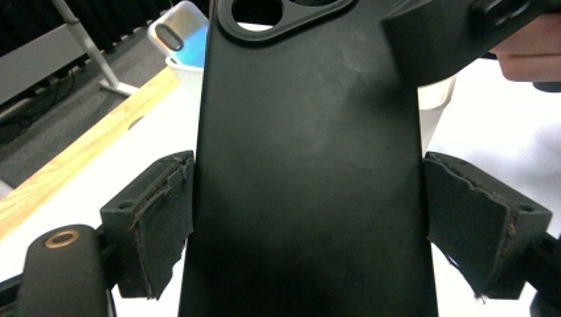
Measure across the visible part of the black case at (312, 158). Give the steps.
True size ≈ 6.6 cm
Edge pixels: (197, 158), (420, 158)
Size in the image = 420 - 197 = 223 px
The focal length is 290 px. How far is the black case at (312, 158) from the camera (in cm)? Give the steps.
Depth = focal length × true size / size in the image = 290 × 6.6 / 223 = 8.6 cm
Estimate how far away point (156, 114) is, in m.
0.407
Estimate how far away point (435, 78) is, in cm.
7.9
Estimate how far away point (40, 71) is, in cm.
138.3
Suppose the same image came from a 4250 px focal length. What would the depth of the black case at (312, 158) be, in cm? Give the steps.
Depth = focal length × true size / size in the image = 4250 × 6.6 / 223 = 125.8 cm
